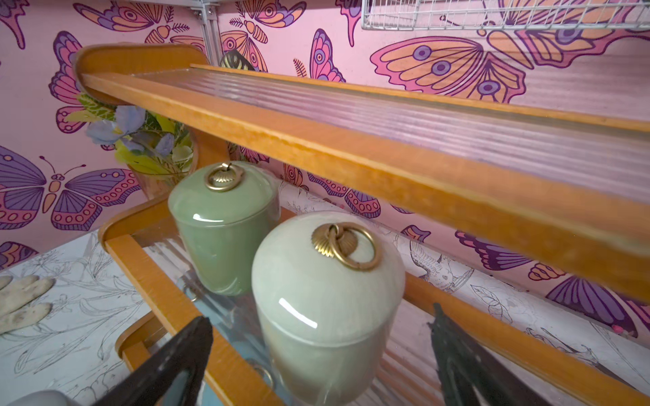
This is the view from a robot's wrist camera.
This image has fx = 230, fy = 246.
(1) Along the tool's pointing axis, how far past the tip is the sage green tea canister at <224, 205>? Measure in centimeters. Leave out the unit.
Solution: 6.6
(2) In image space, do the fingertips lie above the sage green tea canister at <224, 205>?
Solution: no
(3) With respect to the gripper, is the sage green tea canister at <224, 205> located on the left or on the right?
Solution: left
